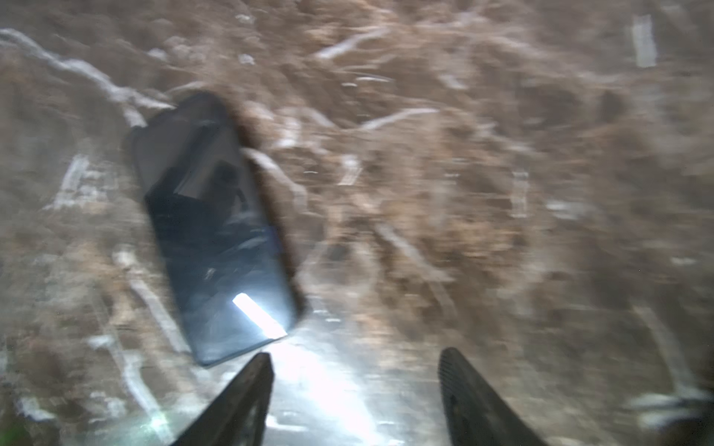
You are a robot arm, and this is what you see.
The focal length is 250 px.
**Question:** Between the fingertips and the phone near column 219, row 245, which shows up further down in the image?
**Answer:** the fingertips

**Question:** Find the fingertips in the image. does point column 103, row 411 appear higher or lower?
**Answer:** lower

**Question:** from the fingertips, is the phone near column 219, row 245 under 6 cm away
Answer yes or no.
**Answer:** no

